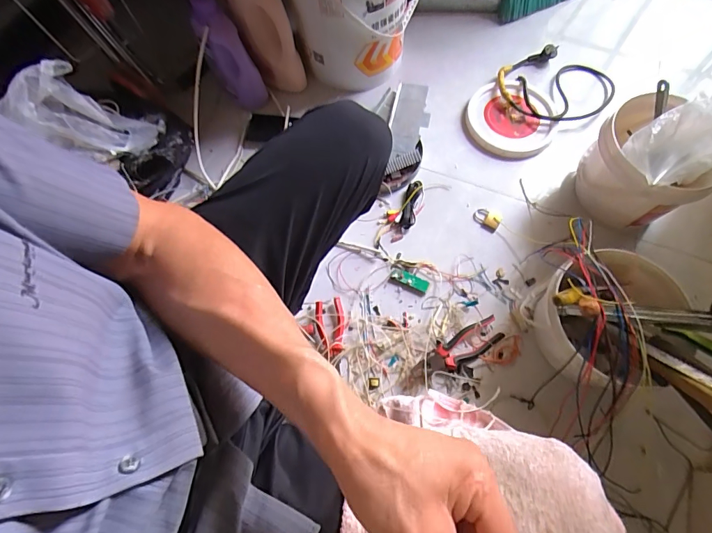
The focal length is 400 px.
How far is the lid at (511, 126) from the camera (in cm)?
106.0
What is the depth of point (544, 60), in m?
1.077
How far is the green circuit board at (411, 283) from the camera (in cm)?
85.8
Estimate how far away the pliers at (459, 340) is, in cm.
78.3
